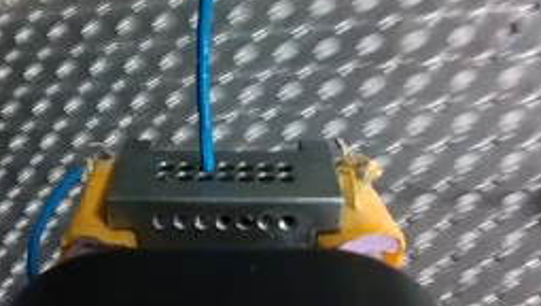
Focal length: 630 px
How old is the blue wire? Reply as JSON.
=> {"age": null, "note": "The photo can't show how old the wire is."}
distance camera the grey metal connector at pixel (221, 173)
No need to be exact.
=> 12 centimeters
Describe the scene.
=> A grey metal piece with rows of round holes sits between yellow-wrapped parts, with a blue wire running up from it. Another blue wire curves at the left, and a dark rounded object fills the bottom edge. Behind it all is a shiny metallic surface with a raised pattern.
Is it the case that pixel (155, 196) is closer to the camera than pixel (20, 56)? (yes/no)
=> yes
Compare the depth of pixel (272, 209) and pixel (391, 304); which is closer to the camera?
=> pixel (391, 304)
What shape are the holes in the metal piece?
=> Small and round
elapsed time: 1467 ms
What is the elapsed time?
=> The elapsed time is 1467 ms.
